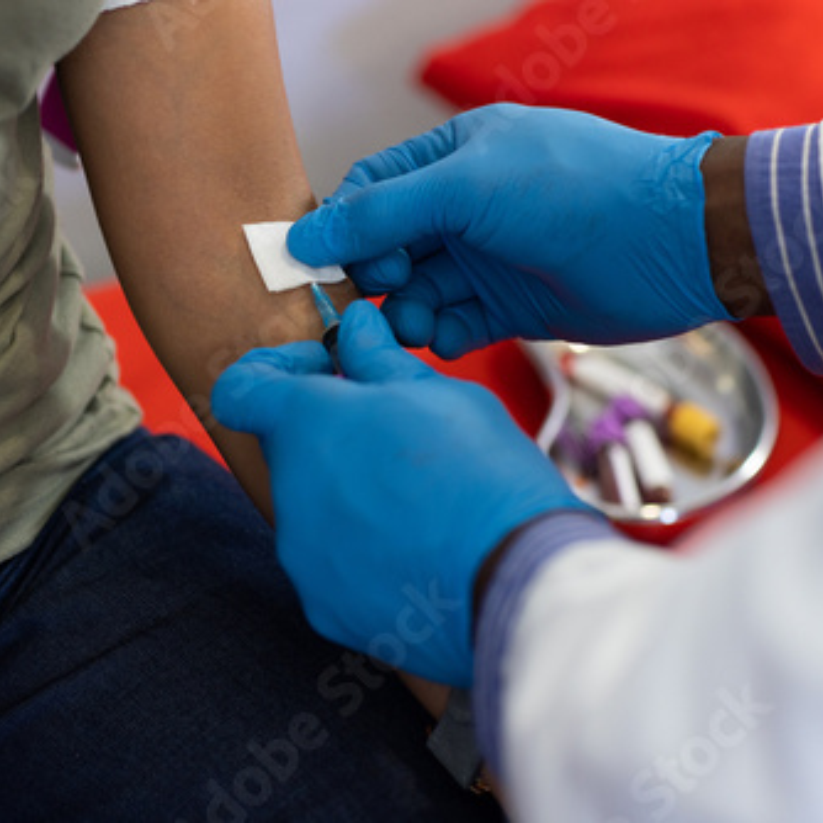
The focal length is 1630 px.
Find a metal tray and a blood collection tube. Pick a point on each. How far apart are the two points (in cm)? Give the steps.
Metal tray: pixel (691, 380), depth: about 96.4 cm
Blood collection tube: pixel (651, 400), depth: about 94.2 cm
Offset in the image plane: about 3.1 cm
Depth offset = 96.4 - 94.2 = 2.2 cm
Total distance = sqrt(offset in the image plane^2 + depth offset^2) = sqrt(3.1^2 + 2.2^2) = 3.8 cm
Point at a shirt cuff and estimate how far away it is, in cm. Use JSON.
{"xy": [508, 612], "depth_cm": 49.7}
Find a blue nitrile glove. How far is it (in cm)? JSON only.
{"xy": [526, 230], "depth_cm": 63.6}
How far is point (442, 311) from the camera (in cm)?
69.5
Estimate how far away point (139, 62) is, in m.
0.63
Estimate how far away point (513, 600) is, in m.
0.50
